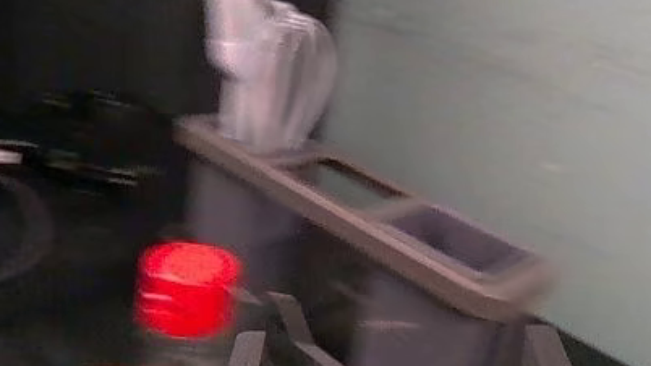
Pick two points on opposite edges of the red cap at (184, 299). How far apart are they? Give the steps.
True size: about 3.1 cm
Edge pixels: (179, 335), (192, 244)
Size in pixels = sqrt((192 - 179)^2 + (335 - 244)^2) = 92 px
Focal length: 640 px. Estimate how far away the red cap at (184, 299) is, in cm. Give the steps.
Depth = focal length * true size / size in pixels = 640 * 3.1 / 92 = 21.6 cm
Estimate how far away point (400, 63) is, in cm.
99.3
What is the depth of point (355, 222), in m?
0.312
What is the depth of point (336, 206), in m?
0.322
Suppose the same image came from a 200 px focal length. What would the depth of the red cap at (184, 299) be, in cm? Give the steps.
Depth = focal length * true size / size in pixels = 200 * 3.1 / 92 = 6.7 cm
